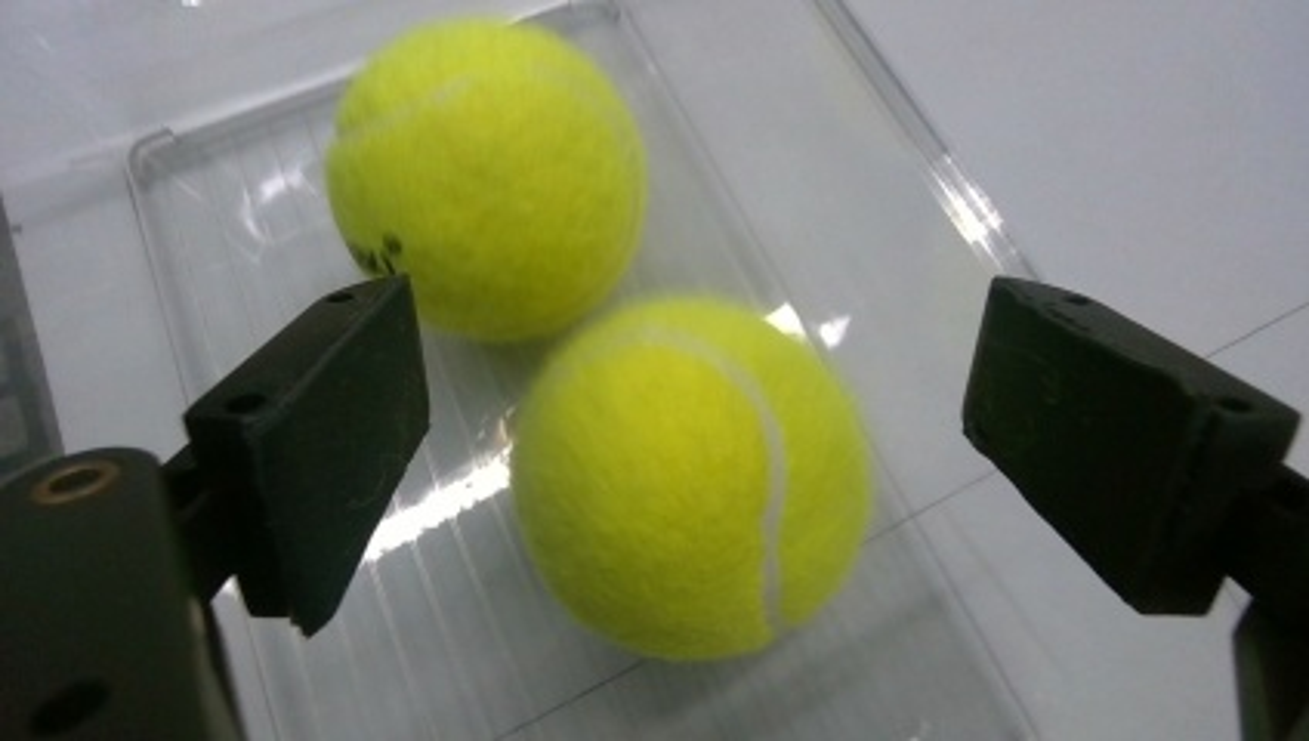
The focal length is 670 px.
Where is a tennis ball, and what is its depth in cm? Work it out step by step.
Pixel: (489, 152)
Opposite edges: (372, 60), (603, 291)
Size in the image = √((603 - 372)² + (291 - 60)²) = 327 px
Physical size ≈ 6.0 cm
Distance from the camera = focal length · physical size / size in the image = 670 · 6.0 / 327 = 12.3 cm
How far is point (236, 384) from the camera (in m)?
0.070
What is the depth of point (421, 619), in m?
0.152
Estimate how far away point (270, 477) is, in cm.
6.6
